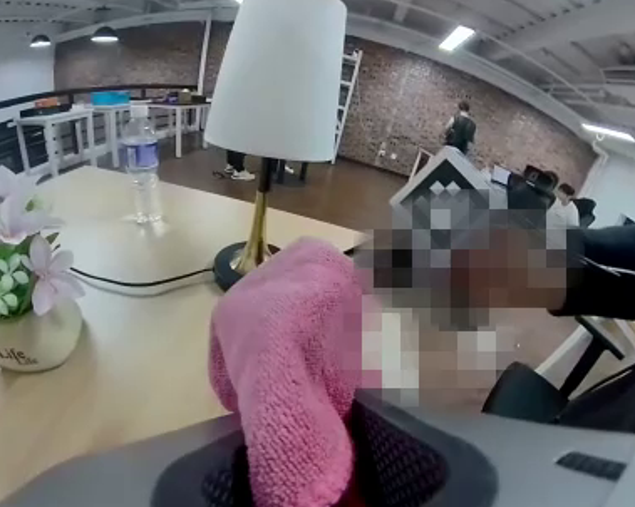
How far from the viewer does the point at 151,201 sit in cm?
45.2

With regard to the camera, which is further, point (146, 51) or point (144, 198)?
point (146, 51)

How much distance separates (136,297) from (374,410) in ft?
1.20

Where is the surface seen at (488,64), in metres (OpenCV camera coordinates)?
(3.010, -3.376, 3.382)

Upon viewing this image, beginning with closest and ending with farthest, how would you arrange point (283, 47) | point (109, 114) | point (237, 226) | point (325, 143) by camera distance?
point (283, 47) < point (325, 143) < point (237, 226) < point (109, 114)

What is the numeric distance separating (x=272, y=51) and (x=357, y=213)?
264.0cm

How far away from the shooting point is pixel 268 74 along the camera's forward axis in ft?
0.71

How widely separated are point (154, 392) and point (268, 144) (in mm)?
283

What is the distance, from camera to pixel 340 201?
9.863ft

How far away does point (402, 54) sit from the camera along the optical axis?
3.71 m

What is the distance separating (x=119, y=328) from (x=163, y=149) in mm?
4191

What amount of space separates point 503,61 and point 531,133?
152.3 centimetres

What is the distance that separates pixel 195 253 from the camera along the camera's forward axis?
426 mm

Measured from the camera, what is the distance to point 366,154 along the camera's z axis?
15.425 feet

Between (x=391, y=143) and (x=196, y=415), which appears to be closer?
(x=196, y=415)

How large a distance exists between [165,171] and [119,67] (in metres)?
3.85

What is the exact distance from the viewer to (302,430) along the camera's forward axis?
0.192 ft

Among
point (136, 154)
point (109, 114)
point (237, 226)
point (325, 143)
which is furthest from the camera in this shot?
point (109, 114)

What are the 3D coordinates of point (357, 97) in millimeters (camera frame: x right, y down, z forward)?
(736, -2859, 4214)

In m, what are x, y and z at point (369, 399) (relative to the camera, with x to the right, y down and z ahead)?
(0.019, 0.052, 0.082)

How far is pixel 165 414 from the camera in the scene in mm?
201

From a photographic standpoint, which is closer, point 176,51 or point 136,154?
point 136,154

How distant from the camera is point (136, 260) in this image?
37.3cm
